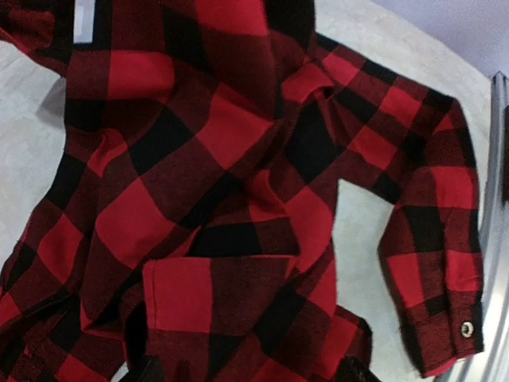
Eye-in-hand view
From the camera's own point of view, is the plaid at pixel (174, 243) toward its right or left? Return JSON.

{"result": "left"}

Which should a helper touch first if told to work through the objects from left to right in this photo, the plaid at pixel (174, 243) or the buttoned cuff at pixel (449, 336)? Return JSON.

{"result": "the plaid"}

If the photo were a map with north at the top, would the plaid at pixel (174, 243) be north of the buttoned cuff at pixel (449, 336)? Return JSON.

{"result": "yes"}

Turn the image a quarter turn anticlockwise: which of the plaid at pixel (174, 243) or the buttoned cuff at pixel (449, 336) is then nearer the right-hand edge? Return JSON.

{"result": "the buttoned cuff"}

